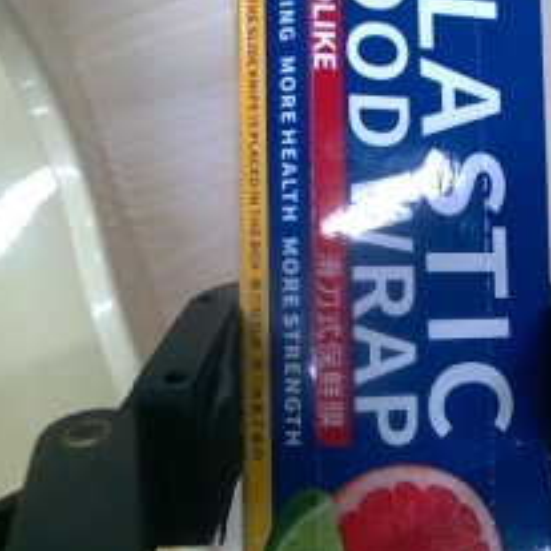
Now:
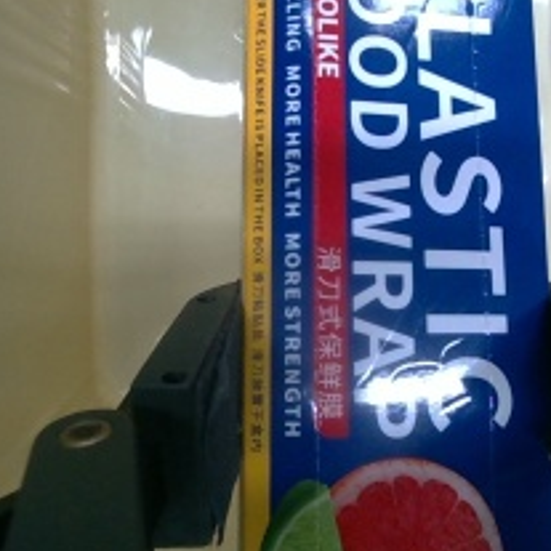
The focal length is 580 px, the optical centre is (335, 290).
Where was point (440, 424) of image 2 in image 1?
moved
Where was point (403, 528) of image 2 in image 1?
moved
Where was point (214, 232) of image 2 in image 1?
[26, 373]
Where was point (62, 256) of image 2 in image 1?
out of view
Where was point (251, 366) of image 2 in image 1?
moved
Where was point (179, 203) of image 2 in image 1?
out of view
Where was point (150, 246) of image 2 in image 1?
out of view
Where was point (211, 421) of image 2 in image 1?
on the gripper
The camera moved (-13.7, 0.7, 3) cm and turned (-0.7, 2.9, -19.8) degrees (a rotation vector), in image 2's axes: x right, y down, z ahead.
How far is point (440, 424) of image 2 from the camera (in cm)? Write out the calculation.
Match in image 1: it moved, so can't triangulate
Depth by eye ≈ 9.0 cm
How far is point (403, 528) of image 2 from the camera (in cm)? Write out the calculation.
Match in image 1: it moved, so can't triangulate
Depth by eye ≈ 8.6 cm
